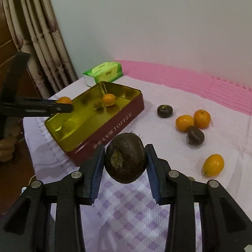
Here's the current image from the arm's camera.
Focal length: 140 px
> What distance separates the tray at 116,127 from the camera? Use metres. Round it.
From the viewpoint of this photo, the tray at 116,127 is 0.30 metres away.
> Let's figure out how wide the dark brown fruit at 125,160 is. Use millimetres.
The real-world width of the dark brown fruit at 125,160 is close to 35 millimetres.
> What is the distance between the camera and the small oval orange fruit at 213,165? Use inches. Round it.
Relative to the camera, the small oval orange fruit at 213,165 sits at a depth of 7 inches.
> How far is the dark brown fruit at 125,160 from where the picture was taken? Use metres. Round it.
Seen from the camera, the dark brown fruit at 125,160 lies at a depth of 0.10 metres.
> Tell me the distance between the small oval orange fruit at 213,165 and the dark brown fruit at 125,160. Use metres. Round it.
The estimated distance from the dark brown fruit at 125,160 to the small oval orange fruit at 213,165 is 0.16 metres.
